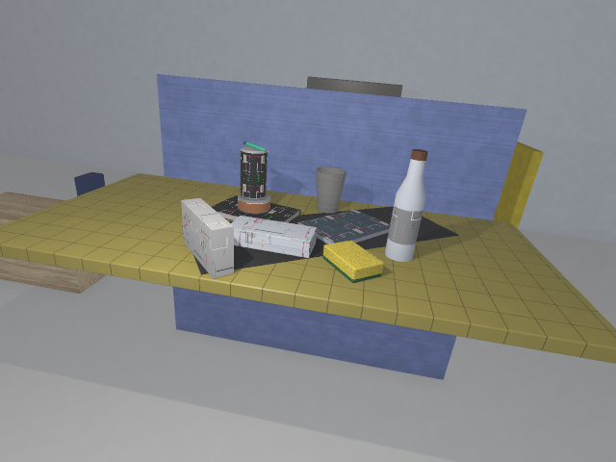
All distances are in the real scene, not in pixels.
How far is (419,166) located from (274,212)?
15.33 inches

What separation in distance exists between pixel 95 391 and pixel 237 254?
40.87 inches

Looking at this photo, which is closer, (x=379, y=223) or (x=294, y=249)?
(x=294, y=249)

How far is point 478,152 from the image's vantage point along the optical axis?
3.802ft

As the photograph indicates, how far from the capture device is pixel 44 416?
1218 millimetres

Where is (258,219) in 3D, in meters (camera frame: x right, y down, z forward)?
(-0.112, -0.025, 0.804)

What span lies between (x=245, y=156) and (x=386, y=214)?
1.431ft

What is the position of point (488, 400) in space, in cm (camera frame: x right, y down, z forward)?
(73.0, 68.7, 144.0)

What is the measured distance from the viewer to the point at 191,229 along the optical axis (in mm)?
695

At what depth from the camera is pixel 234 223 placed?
0.772 meters

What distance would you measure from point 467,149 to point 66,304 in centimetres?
193.3

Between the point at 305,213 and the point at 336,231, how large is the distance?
16.4 centimetres

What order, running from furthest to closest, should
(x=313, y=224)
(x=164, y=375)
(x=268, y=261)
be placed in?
(x=164, y=375)
(x=313, y=224)
(x=268, y=261)

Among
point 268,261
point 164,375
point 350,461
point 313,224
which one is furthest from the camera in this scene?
point 164,375

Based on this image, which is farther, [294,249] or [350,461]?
[350,461]

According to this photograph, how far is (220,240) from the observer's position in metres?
0.615

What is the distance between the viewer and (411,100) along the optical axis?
1.135 metres

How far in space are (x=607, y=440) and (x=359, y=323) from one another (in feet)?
3.243

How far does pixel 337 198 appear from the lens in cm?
98.5

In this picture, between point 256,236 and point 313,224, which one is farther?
point 313,224

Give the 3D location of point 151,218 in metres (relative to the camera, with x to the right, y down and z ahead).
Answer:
(-0.377, -0.029, 0.859)

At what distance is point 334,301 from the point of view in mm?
606

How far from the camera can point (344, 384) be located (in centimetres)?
145.5
